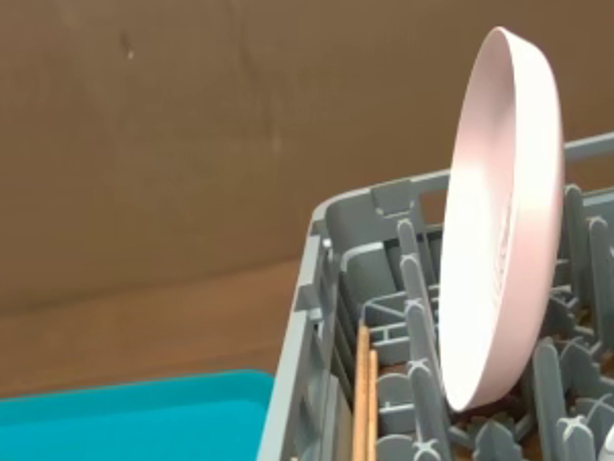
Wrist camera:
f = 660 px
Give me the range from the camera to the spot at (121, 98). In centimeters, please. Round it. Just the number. 61
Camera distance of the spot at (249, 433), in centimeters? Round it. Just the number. 41
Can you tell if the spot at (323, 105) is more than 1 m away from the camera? No.
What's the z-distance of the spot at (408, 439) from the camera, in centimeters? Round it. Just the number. 33
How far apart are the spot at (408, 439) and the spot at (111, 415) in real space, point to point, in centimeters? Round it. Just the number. 24
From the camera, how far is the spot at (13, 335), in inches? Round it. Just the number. 27
